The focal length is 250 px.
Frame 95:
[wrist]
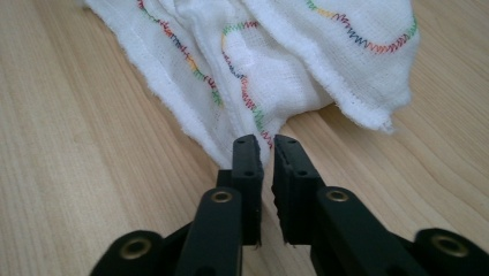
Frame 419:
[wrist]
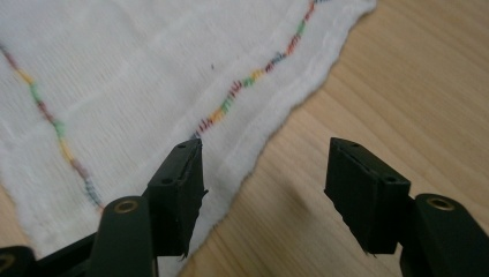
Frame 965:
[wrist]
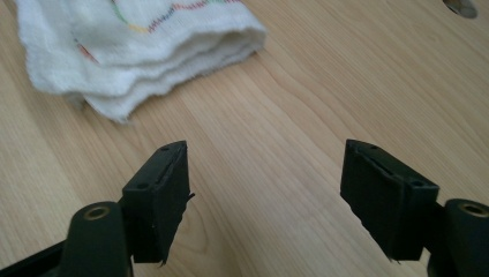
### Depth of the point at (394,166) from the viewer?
7.5 centimetres

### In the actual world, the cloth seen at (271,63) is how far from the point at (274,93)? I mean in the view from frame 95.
1.8 centimetres

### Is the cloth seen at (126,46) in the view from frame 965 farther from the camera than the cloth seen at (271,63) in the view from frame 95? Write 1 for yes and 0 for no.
1

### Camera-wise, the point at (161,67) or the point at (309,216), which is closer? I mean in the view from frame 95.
The point at (309,216)

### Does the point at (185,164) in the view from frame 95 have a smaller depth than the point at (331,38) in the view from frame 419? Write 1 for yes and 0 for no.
1

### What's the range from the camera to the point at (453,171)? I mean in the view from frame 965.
19.0 centimetres

